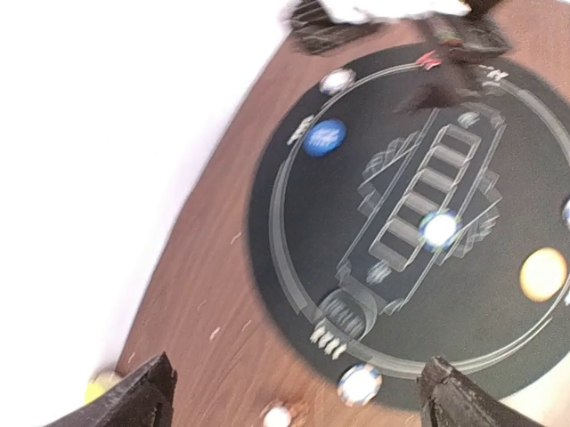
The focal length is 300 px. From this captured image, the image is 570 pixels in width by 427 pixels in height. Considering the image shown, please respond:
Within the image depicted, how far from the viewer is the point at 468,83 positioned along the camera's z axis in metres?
0.147

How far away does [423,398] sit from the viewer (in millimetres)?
86

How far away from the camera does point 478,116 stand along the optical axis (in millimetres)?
309

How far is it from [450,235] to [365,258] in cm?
9.8

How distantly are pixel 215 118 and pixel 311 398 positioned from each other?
1.461 feet

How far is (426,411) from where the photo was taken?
0.082 metres

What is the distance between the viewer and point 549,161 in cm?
25.5

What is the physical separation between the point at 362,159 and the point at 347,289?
0.527 ft

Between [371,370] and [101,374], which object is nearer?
[371,370]

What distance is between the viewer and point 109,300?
0.433 m

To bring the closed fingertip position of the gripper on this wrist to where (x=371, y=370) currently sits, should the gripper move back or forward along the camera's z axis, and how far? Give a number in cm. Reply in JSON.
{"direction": "forward", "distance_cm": 19.3}

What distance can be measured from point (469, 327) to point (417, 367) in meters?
0.068

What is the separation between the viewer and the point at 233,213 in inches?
17.04

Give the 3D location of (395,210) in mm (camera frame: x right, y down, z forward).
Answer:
(117, -14, 328)

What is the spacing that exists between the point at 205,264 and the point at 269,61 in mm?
379

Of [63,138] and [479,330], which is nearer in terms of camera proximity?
[479,330]

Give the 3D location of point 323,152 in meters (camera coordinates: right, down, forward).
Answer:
(0.041, -0.093, 0.391)

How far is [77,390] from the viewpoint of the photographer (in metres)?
0.417

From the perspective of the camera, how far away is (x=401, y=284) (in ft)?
0.994

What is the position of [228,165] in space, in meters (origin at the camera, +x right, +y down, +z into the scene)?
(-0.104, -0.092, 0.467)

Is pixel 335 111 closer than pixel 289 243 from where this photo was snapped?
No

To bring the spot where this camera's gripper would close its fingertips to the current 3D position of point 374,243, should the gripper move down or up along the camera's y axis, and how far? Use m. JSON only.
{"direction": "up", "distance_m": 0.029}

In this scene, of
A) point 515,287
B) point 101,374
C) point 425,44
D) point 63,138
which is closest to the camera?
point 515,287

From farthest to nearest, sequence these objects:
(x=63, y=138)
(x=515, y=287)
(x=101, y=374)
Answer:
(x=101, y=374), (x=63, y=138), (x=515, y=287)

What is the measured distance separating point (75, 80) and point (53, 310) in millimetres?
337

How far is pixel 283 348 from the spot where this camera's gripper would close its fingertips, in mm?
268

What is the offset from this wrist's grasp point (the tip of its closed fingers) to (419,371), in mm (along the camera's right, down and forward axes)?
(131, 102, 173)
